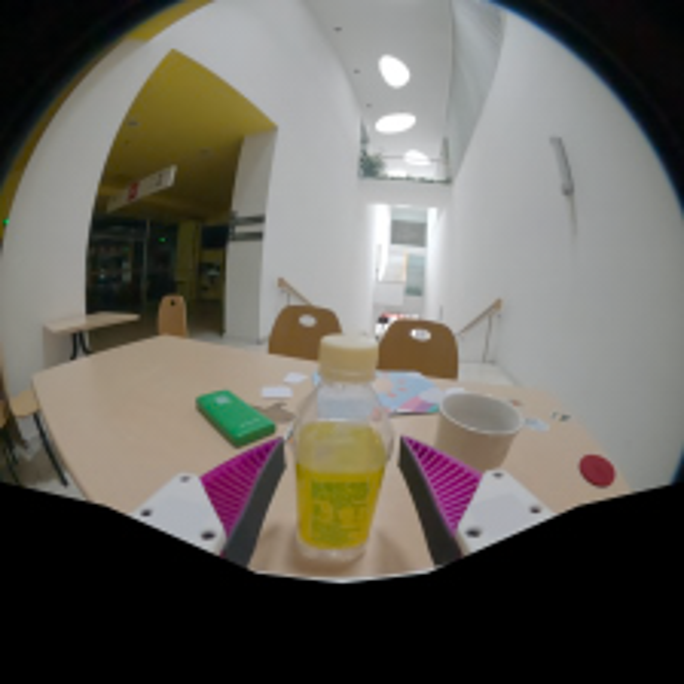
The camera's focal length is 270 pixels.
[request] camera to pixel (560, 312) longer than camera to pixel (429, 279)?
[A] No [B] Yes
[reply] A
[request] How far off is pixel (264, 343) from whoever took this picture?
[A] 363 centimetres [B] 115 centimetres [C] 205 centimetres [D] 65 centimetres
[reply] A
[request] Tell me how far into the scene pixel (276, 312) sits, measured from the camera.
[A] 383 centimetres [B] 720 centimetres
[reply] A
[request] delta depth pixel (422, 264) vs pixel (160, 441)?
[A] 1300 centimetres [B] 691 centimetres
[reply] B
[request] Need depth of pixel (413, 129) from the camera.
[A] 597 centimetres [B] 889 centimetres
[reply] A
[request] How far is pixel (276, 312) from pixel (413, 129)?
[A] 376 centimetres [B] 711 centimetres [C] 2538 centimetres [D] 1343 centimetres
[reply] B
